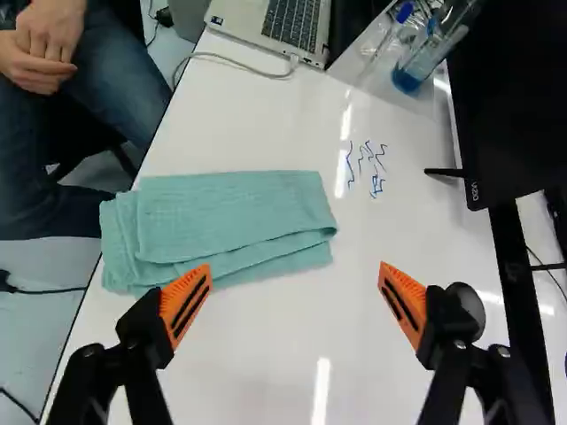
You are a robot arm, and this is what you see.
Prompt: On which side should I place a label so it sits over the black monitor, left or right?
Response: right

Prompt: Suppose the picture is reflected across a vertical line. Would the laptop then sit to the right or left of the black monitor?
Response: right

